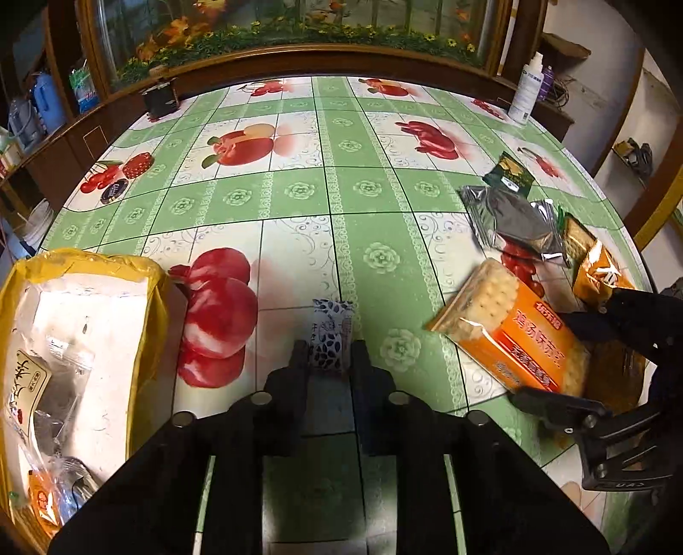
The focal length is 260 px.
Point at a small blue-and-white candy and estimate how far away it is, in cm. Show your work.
Location: (332, 337)
Endpoints: (311, 334), (351, 337)
Apparent size = √((351 - 311)² + (337 - 334)²) = 40 px
Physical size ≈ 2.0 cm
Distance from the camera = focal length × physical size / apparent size = 260 × 2.0 / 40 = 13.0 cm
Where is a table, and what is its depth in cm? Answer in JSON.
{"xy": [376, 201], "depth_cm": 18.7}
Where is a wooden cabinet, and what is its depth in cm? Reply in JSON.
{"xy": [299, 56], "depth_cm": 73.5}
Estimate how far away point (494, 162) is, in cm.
24.1
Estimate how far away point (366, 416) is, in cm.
7.4
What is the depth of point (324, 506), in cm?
8.7
